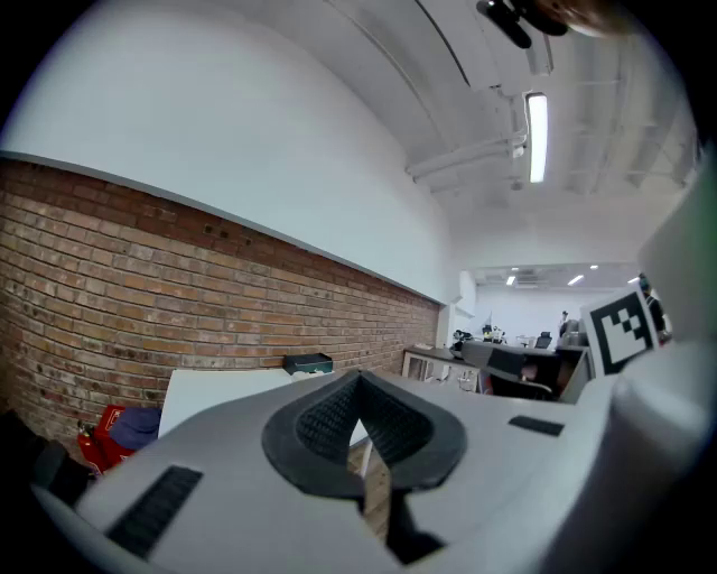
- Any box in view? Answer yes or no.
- Yes
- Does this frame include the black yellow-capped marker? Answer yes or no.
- No
